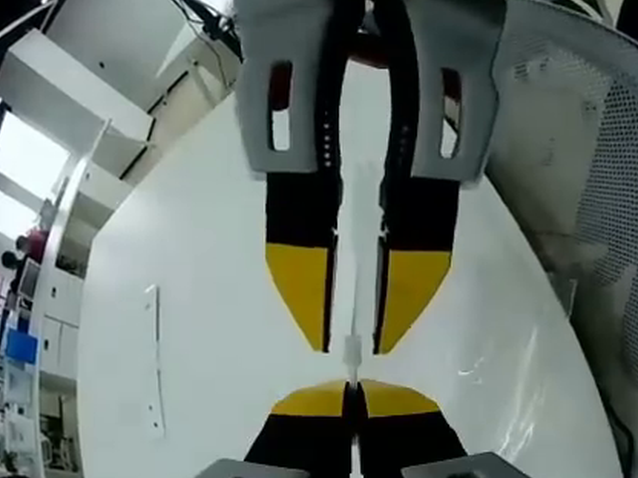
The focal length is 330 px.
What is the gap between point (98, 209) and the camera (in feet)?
8.815

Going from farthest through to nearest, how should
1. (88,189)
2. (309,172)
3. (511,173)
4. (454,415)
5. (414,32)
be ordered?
(88,189) > (511,173) > (454,415) > (309,172) > (414,32)

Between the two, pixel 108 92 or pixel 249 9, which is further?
pixel 108 92

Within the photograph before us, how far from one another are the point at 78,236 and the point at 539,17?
355.8cm

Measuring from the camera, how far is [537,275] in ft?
0.771

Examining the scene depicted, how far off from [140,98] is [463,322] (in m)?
5.215

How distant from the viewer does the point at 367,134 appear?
42.1 centimetres

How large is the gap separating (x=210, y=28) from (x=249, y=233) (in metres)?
0.679

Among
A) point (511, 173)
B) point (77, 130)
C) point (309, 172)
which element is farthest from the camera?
point (77, 130)

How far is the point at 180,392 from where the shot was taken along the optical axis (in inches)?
17.40

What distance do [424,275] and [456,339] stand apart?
18.8 centimetres

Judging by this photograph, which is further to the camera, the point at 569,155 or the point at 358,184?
the point at 358,184

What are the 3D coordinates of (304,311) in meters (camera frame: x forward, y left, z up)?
(0.123, 0.006, -0.028)

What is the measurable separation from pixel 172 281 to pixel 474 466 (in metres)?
0.599

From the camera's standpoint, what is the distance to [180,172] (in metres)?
0.739

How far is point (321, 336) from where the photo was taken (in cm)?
12.8

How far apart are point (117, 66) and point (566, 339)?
5.207m

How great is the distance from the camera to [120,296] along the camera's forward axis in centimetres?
70.5

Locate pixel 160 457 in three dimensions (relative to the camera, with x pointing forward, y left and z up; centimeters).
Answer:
(42.0, 28.4, -37.5)

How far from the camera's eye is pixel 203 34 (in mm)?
792

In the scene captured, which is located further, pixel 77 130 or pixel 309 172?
pixel 77 130

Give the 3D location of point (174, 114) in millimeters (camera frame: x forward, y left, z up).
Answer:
(3460, 1781, 1480)

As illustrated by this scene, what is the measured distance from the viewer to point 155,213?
73.8 centimetres
